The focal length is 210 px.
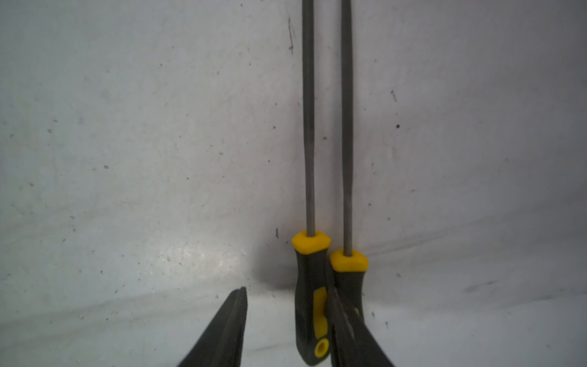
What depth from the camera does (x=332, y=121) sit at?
97 mm

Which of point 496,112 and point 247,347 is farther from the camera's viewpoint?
point 247,347

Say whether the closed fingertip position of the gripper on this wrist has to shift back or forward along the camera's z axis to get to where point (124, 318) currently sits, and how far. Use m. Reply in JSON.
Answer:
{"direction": "forward", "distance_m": 0.022}

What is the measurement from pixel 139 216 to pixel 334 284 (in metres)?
0.106

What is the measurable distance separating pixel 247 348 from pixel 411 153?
0.131 metres

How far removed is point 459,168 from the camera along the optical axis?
9.7 centimetres

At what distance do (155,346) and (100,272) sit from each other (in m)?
0.051

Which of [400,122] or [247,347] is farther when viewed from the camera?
[247,347]

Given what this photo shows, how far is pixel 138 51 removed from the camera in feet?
0.318

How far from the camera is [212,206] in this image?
0.106 metres

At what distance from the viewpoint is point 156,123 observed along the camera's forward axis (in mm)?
101

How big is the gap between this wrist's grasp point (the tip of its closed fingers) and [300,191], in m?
0.048

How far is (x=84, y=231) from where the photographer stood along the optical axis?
0.111m

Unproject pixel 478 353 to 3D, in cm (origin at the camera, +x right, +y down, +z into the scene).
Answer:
(10.3, 8.5, 11.0)

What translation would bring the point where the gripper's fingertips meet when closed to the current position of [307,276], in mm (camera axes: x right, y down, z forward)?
(9, -10, 0)

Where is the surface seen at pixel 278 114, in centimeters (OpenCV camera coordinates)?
(-0.4, -3.0, 9.8)

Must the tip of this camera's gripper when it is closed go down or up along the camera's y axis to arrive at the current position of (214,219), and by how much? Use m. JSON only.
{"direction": "up", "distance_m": 0.033}

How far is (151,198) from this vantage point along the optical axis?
0.106 meters

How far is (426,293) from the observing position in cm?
10.6

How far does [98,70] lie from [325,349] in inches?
6.58

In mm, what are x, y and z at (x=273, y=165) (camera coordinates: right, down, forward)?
(-7, -8, 101)

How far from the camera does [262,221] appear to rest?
0.105 m

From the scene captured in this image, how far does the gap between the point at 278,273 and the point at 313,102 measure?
8.2cm

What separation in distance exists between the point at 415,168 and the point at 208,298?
0.125 meters
